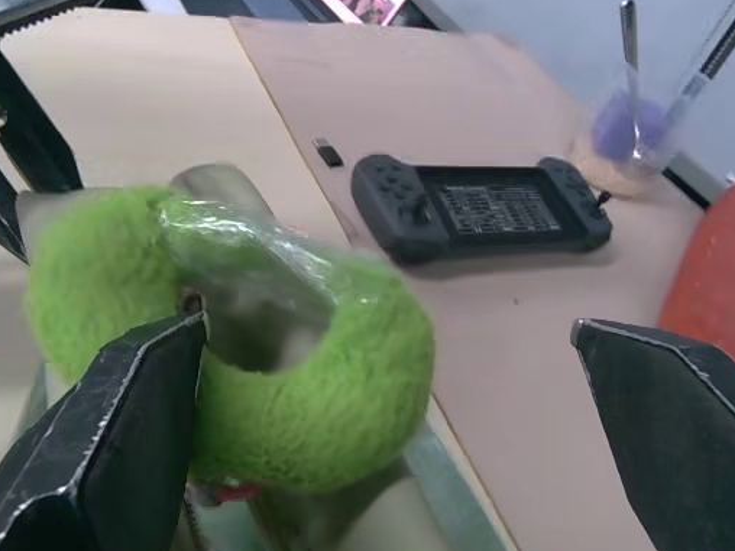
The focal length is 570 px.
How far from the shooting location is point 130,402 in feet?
0.219

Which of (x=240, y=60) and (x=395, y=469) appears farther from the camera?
(x=240, y=60)

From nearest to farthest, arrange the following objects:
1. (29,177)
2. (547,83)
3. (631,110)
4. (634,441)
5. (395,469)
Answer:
(634,441) < (395,469) < (29,177) < (631,110) < (547,83)

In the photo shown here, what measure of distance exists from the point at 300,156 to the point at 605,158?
314 millimetres

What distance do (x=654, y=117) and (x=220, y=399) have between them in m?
0.567

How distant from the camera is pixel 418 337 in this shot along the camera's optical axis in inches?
3.77

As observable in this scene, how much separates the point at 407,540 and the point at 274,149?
403mm

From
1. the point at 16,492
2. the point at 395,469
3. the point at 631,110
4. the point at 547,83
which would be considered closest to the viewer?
the point at 16,492

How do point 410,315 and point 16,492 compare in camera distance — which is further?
point 410,315

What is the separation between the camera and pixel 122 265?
0.099 m

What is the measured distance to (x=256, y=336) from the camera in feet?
0.351

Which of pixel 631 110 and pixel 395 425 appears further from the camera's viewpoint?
pixel 631 110

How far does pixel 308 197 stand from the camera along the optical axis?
43.7cm

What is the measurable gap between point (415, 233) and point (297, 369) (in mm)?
298

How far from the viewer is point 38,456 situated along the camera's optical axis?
0.059 meters

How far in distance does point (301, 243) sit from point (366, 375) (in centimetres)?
2.6

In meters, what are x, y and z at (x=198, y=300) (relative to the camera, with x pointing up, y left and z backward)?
(-0.005, 0.032, -0.107)

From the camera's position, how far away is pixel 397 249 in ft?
1.279

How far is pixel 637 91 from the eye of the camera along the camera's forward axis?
540mm

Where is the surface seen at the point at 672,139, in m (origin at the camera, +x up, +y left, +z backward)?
(0.132, -0.295, -0.561)

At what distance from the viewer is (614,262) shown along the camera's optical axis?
1.632ft

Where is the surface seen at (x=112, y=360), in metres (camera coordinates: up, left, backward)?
(-0.011, 0.033, -0.074)

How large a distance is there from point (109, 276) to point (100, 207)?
0.044 ft
